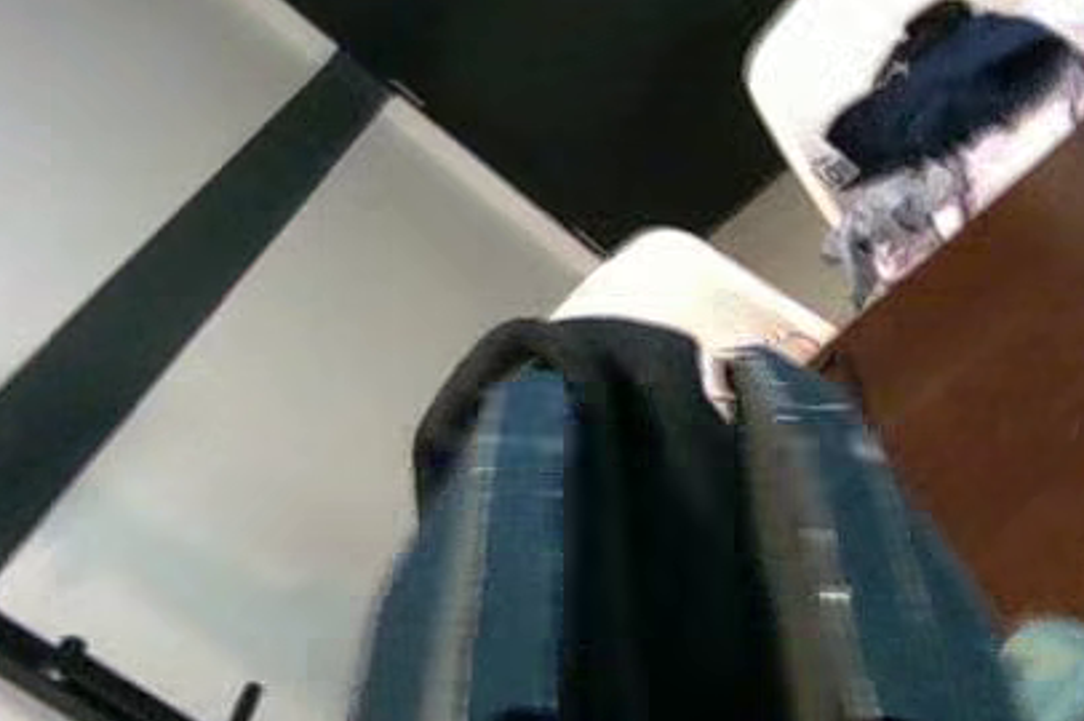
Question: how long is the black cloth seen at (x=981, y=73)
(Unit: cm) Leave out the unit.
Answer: 20.0

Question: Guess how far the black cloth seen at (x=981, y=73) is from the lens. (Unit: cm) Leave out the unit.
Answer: 91.8

